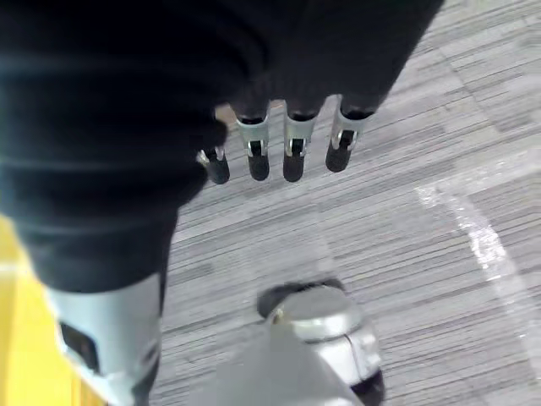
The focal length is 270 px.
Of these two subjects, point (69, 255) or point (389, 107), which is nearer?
point (69, 255)

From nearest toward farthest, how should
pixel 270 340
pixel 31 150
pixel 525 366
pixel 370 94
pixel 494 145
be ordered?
pixel 31 150
pixel 370 94
pixel 270 340
pixel 525 366
pixel 494 145

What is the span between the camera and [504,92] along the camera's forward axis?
1.808 ft

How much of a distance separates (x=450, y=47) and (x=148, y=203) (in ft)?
2.66

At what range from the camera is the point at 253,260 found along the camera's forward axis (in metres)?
0.59

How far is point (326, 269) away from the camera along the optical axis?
0.55 meters

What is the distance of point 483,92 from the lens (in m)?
0.56

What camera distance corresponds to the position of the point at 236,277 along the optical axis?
0.59m

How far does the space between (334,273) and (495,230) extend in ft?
1.01

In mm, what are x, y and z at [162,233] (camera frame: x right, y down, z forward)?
(-25, 5, 71)

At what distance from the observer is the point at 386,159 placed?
22.76 inches

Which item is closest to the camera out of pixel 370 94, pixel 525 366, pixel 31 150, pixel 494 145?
pixel 31 150

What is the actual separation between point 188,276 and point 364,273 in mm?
382

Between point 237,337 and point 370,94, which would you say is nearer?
point 370,94

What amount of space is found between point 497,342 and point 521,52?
60.7 cm

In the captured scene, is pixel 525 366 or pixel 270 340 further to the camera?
pixel 525 366

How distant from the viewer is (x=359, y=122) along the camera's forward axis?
12.7 centimetres

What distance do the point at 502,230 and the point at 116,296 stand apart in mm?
649

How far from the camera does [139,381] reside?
0.08 m

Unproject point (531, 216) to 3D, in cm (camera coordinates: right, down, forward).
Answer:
(50.9, 0.1, 48.9)

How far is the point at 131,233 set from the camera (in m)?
0.06

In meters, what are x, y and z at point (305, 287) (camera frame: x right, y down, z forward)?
(0.099, 0.146, 0.545)

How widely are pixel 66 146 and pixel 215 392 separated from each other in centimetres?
17.5
